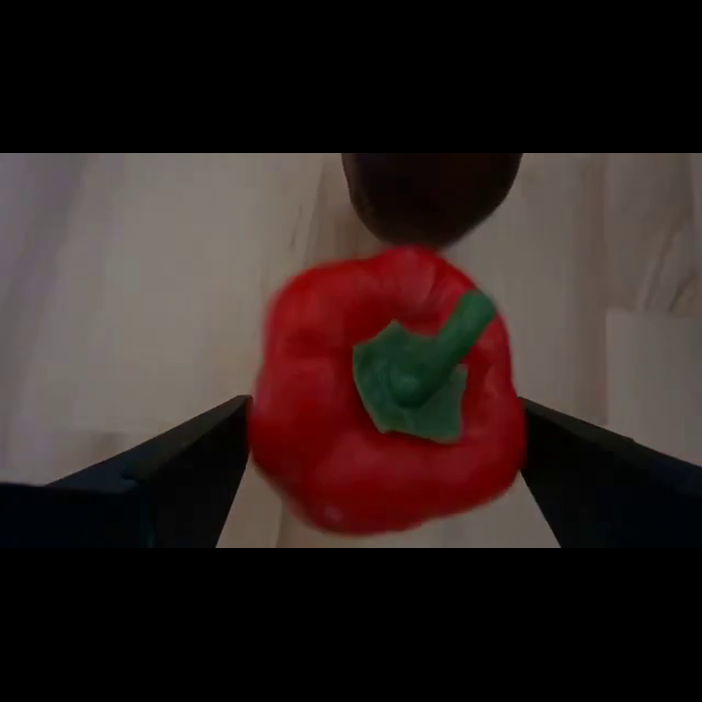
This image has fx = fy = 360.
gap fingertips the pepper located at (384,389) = 0.03 meters
